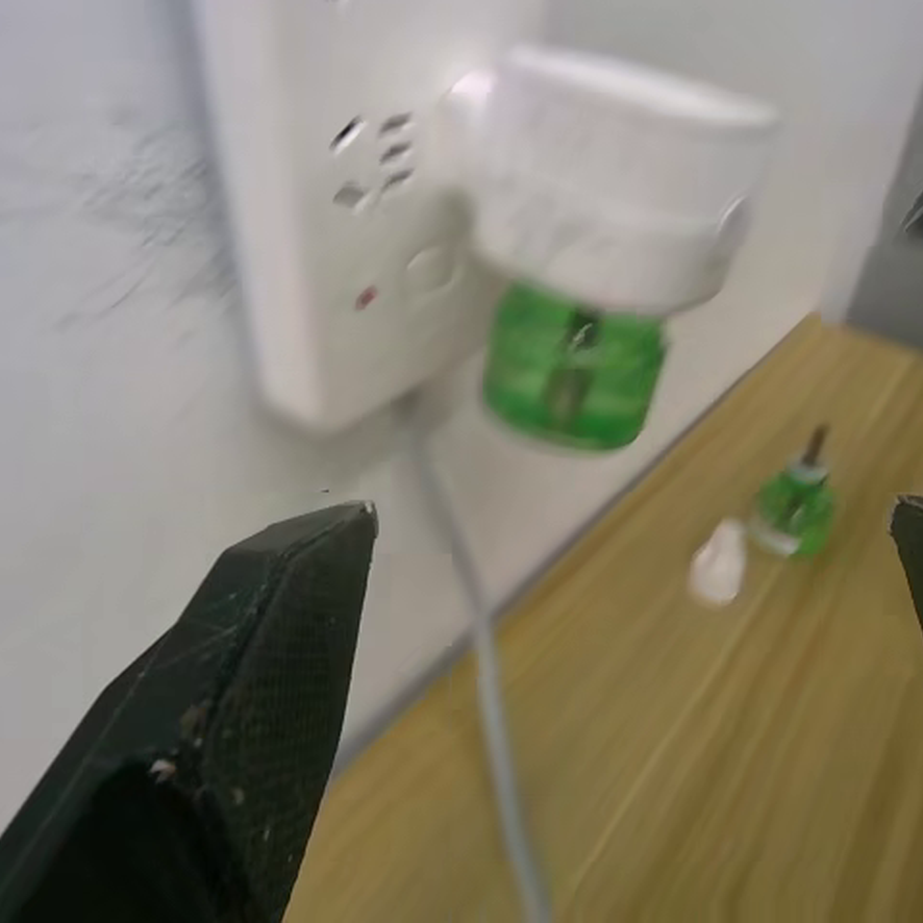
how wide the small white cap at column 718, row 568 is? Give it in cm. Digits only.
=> 2.6
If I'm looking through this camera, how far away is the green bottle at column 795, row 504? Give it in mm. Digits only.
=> 417
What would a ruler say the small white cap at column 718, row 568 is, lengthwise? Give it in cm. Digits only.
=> 4.6
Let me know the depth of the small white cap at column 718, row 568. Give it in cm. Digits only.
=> 39.1
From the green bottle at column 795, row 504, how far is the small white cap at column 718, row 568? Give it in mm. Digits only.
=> 62
